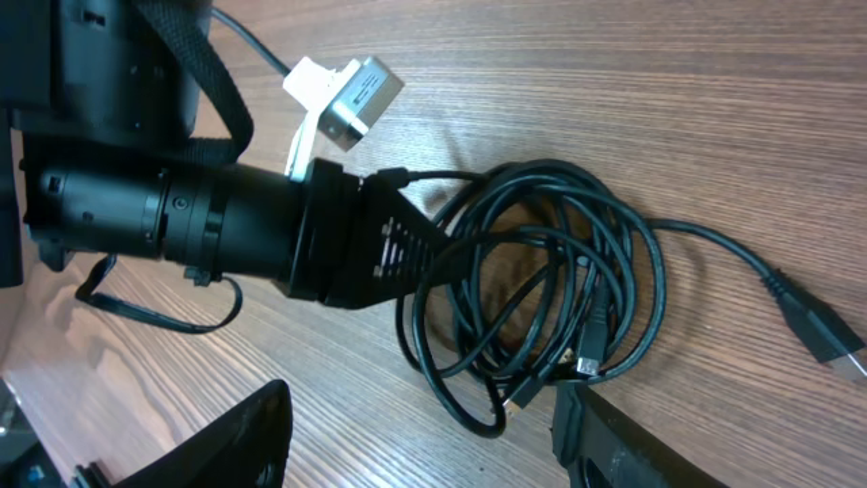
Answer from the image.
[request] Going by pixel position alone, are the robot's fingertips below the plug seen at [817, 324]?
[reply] Yes.
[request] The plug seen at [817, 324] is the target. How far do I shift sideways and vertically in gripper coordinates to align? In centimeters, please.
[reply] Move 16.6 cm right and 3.8 cm down.
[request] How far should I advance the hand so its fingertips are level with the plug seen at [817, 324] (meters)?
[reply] Still 0.085 m.
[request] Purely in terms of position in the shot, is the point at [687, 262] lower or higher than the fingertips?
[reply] In the shot, the point at [687, 262] appears higher than the fingertips.
